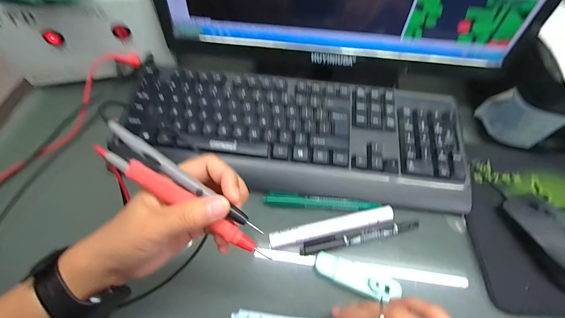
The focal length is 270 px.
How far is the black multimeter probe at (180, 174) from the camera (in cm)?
20.6
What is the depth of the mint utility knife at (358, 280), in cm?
27.5
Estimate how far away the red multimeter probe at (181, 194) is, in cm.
20.3
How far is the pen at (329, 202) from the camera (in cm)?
32.1
